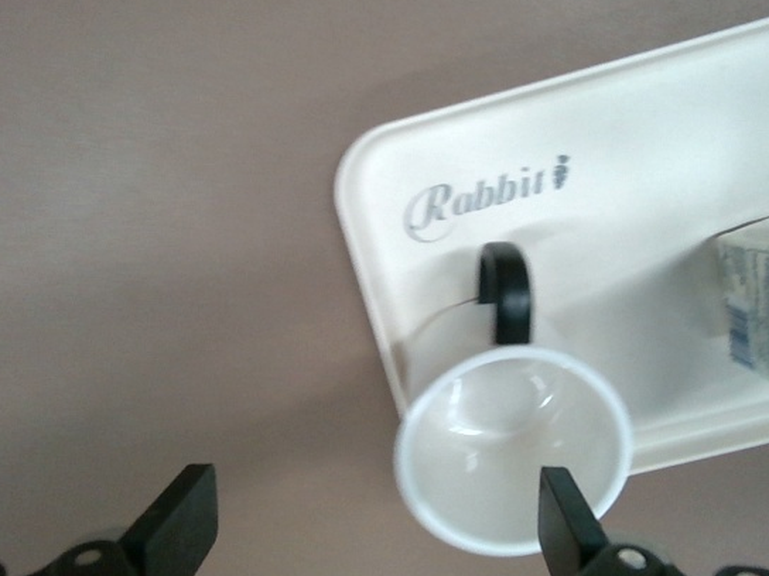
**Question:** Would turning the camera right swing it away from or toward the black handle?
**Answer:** Toward.

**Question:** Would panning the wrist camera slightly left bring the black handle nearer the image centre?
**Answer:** No.

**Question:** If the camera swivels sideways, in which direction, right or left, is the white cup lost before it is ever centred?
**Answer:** Left.

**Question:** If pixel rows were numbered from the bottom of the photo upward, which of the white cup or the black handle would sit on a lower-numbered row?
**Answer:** The white cup.

